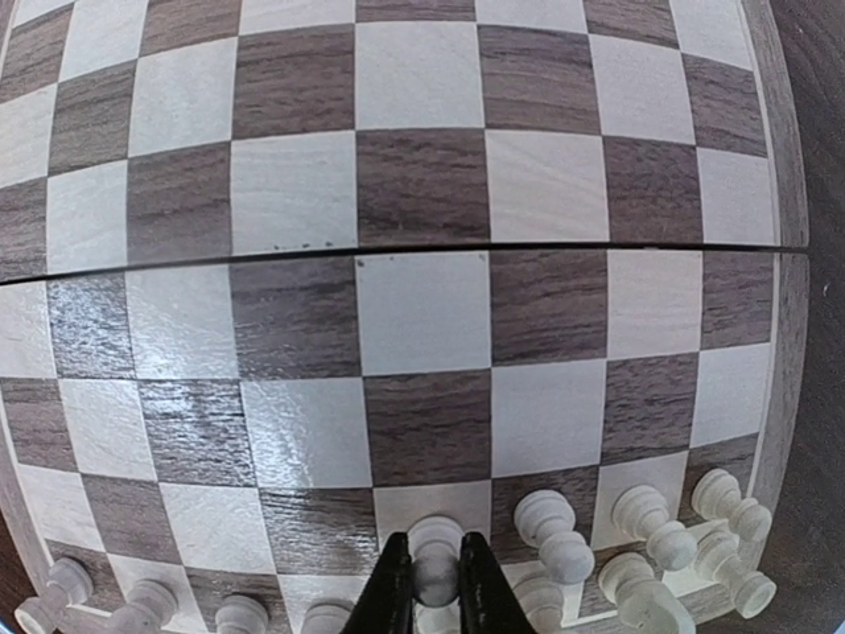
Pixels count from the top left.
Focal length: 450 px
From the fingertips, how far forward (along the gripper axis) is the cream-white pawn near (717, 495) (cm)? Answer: roughly 1.5 centimeters
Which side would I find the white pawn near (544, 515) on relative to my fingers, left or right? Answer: right
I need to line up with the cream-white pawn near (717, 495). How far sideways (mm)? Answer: right: 86 millimeters
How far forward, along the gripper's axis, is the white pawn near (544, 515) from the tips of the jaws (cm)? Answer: roughly 1.2 centimeters
